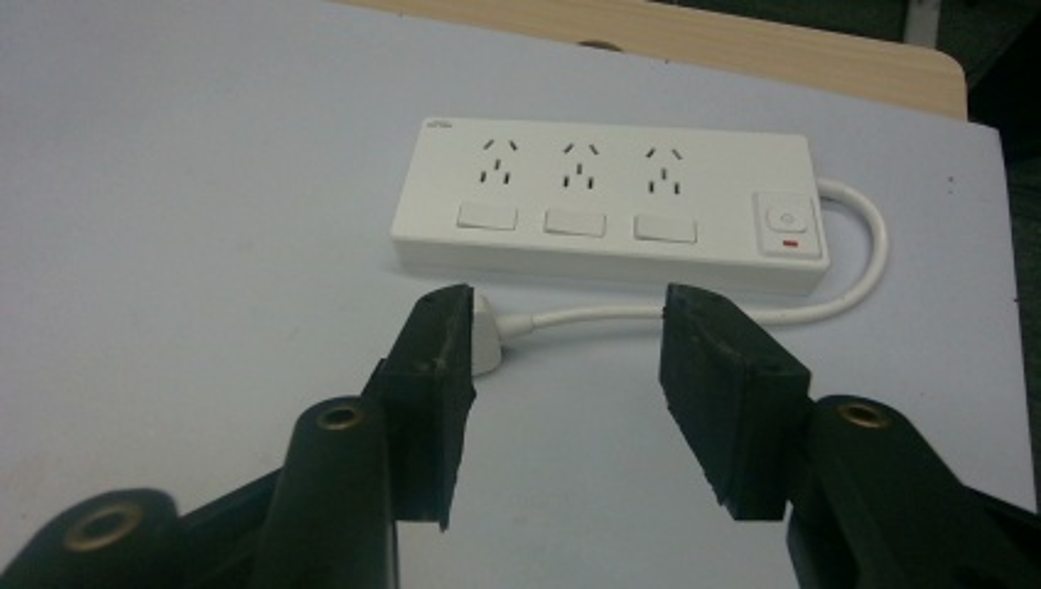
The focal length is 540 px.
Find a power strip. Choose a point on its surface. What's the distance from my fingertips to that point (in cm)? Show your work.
Where the fingertips would meet: pixel (561, 325), depth ≈ 11.2 cm
Power strip: pixel (595, 202), depth ≈ 27.1 cm
Forward = object depth - fingertip depth = 27.1 - 11.2 = 15.9 cm
Right of the fingertips ≈ 3.0 cm
Down from the fingertips ≈ -5.3 cm
Total distance = √(forward² + right² + down²) = √(15.9² + 3.0² + (-5.3)²) = 17.0 cm
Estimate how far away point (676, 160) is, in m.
0.282
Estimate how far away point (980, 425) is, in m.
0.232
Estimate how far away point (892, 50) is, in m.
0.387
